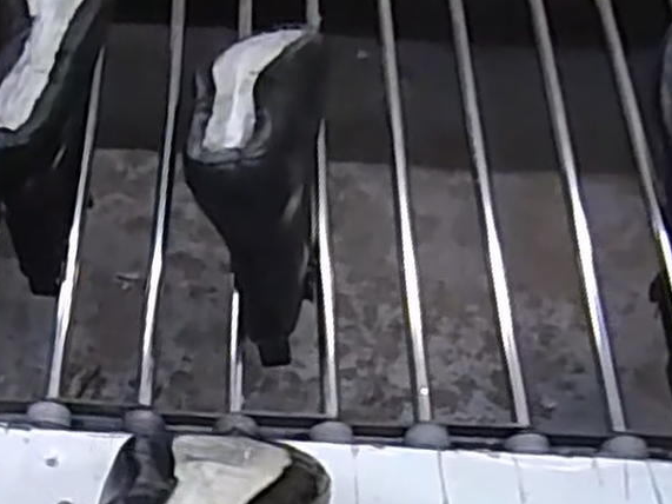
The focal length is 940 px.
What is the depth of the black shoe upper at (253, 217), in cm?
61.1
